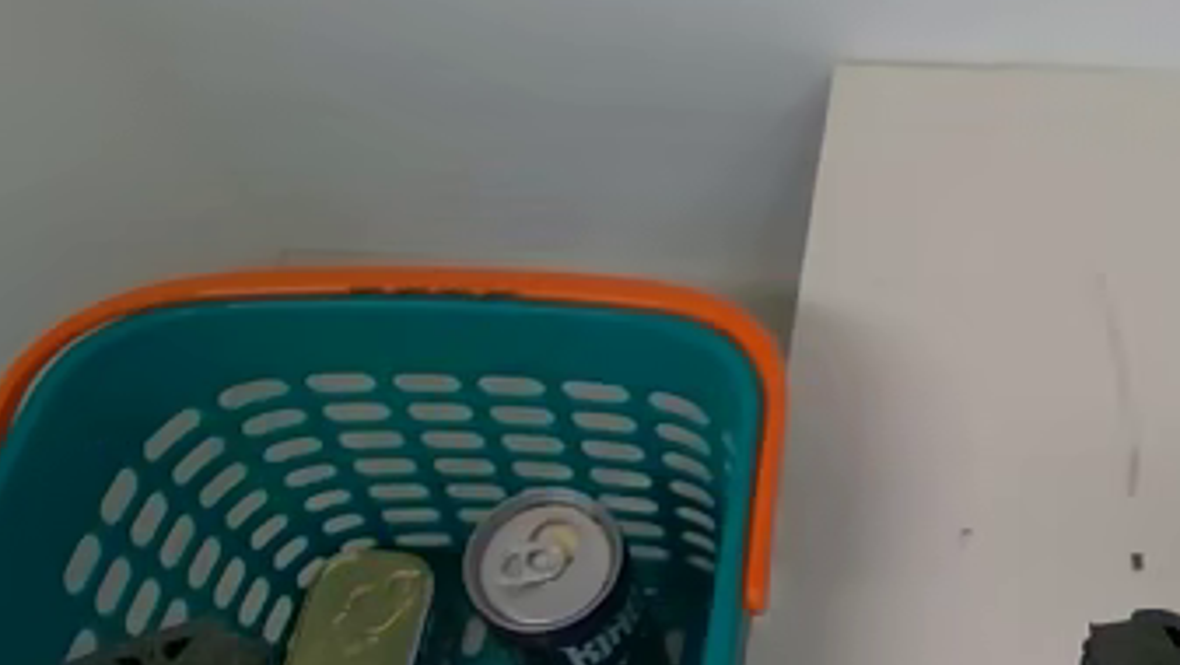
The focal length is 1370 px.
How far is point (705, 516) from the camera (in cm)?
56.8
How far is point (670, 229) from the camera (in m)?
0.69
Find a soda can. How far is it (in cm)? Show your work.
Location: (554, 596)
Opposite edges: (517, 659), (643, 596)
Size in pixels = sqrt((643 - 517)**2 + (659 - 596)**2) = 141 px
Real size ~ 4.8 cm
Distance from the camera = focal length * real size / size in pixels = 1370 * 4.8 / 141 = 46.6 cm
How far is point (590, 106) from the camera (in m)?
0.62
